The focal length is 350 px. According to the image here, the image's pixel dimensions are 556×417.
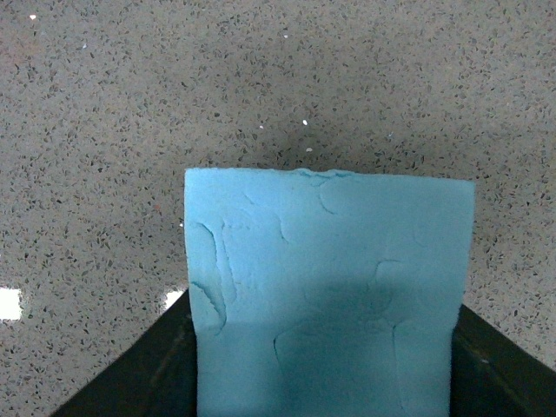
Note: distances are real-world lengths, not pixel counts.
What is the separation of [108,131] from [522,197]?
0.776ft

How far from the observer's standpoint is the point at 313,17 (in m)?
0.196

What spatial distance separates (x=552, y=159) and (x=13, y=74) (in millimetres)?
308

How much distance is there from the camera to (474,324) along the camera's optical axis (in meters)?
0.073

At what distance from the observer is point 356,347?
7.2 cm

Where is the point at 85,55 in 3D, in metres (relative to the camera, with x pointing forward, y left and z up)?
(0.191, 0.107, 0.088)

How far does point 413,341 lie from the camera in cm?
7.2

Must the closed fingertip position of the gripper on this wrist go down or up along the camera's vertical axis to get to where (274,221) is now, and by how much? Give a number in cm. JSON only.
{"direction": "up", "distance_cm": 1.7}

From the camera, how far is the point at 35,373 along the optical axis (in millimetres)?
183

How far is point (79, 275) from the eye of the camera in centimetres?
18.6

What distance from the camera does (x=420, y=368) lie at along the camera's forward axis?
0.072 metres

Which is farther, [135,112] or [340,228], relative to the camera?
[135,112]

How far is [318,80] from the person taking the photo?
0.640 feet

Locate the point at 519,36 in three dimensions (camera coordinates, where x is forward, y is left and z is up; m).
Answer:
(0.201, -0.141, 0.104)

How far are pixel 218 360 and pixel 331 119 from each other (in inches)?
6.07

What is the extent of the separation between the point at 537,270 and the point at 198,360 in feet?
0.674

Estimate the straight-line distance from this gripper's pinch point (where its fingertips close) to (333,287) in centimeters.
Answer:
3.0

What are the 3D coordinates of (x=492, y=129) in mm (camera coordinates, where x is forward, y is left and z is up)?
(198, -124, 48)

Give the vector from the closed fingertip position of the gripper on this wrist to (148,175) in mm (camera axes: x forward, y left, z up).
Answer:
(88, 81, 40)

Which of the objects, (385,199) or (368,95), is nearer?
(385,199)

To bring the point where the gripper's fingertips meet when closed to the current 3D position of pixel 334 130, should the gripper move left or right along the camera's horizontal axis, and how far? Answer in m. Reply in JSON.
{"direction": "right", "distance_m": 0.021}

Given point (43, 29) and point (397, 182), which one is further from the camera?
point (43, 29)

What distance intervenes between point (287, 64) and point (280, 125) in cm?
3.5

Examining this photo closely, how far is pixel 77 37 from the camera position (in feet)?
0.626

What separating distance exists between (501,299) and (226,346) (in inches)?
7.27
